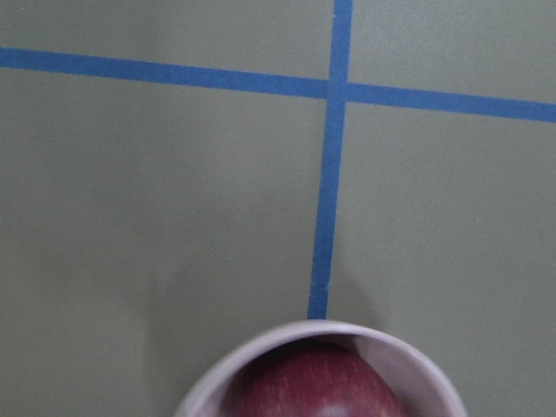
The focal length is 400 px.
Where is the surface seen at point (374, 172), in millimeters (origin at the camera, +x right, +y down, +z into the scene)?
(50, -20, 210)

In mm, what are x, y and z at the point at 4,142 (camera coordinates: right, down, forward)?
(-136, -34, 199)

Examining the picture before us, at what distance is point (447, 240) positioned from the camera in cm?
21.2

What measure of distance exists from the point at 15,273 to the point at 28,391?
0.059m

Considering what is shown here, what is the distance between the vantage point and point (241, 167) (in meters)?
0.206

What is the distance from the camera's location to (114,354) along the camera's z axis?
202 millimetres

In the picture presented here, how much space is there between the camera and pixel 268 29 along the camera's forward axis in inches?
8.14

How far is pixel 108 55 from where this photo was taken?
0.202 m

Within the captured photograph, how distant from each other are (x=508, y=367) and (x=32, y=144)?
27.2 centimetres

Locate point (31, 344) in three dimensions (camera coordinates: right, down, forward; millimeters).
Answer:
(-123, 67, 200)

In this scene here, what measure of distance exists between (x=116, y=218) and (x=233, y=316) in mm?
77

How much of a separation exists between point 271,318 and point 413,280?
0.077 metres

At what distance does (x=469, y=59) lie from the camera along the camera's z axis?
8.36 inches

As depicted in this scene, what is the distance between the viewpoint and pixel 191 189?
0.673 feet

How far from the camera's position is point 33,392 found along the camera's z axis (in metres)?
0.200

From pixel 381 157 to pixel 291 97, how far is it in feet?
0.185

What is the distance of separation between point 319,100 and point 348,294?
0.335 ft

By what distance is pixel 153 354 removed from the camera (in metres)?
0.204
